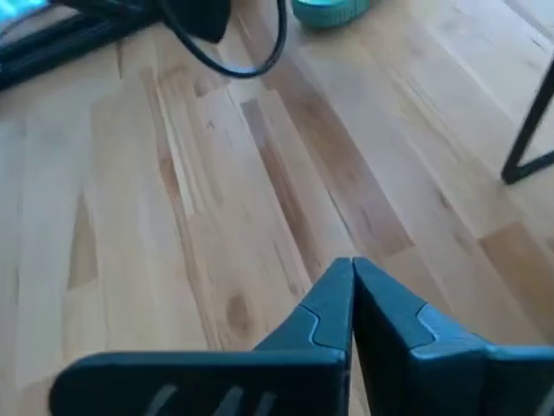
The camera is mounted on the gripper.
Between point column 354, row 252 and point column 130, row 289, the one lying at greater depth is point column 130, row 289.
The camera sees point column 380, row 91 at a depth of 38 centimetres.
The segment joining point column 380, row 91 and point column 192, row 328 has a length of 29 centimetres.
Seen from the camera, point column 508, row 142 lies at a depth of 31 centimetres.
The camera is separated from point column 192, row 328 by 32 centimetres.
